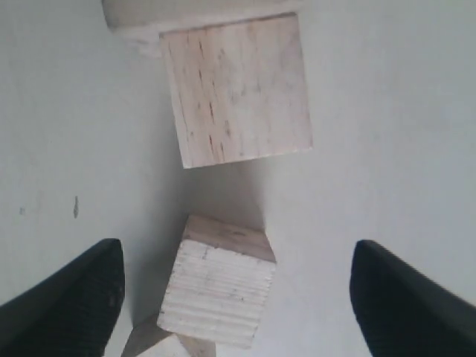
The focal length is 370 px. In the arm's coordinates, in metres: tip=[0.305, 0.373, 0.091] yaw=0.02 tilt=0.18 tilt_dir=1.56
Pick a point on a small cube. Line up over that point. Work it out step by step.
Small cube: pixel (220, 280)
Where the gripper would land: (232, 184)
Error right in the image ≈ -0.006 m
Error up in the image ≈ -0.037 m
Image right, in the arm's axes = (cos(yaw), sin(yaw)) = (cos(0.02), sin(0.02)) = (1.000, 0.020)
Image up, in the arm's axes = (-sin(yaw), cos(yaw)) = (-0.020, 1.000)
Move = error right × image right + error up × image up = -0.006 × (1.000, 0.020) + (-0.037) × (-0.020, 1.000) = (-0.005, -0.037) m
Goal = tip + move = (0.305, 0.373) + (-0.005, -0.037) = (0.300, 0.336) m
Distance to move = √((-0.005)² + (-0.037)²) = 0.037 m
Lined up before the move (within 0.02 m)? 0.037 ≥ 0.02, so no
